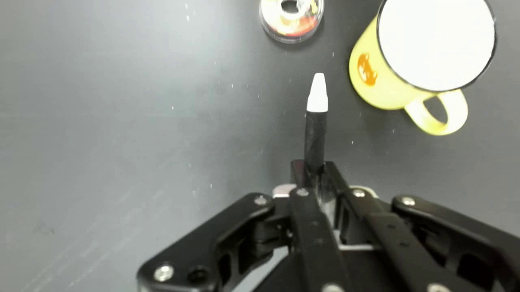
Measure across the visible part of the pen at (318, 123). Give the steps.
Physical size ≈ 1.1 cm
Endpoints: (305, 123), (326, 124)
Size in pixels = √((326 − 305)² + (124 − 123)²) = 21 px
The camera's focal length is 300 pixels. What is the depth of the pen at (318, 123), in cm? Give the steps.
Depth = focal length × physical size / size in pixels = 300 × 1.1 / 21 = 15.7 cm
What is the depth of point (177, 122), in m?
0.304
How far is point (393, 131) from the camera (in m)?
0.313
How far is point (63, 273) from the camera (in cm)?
28.7
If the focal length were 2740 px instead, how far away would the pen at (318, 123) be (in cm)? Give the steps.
Depth = focal length × physical size / size in pixels = 2740 × 1.1 / 21 = 143.5 cm
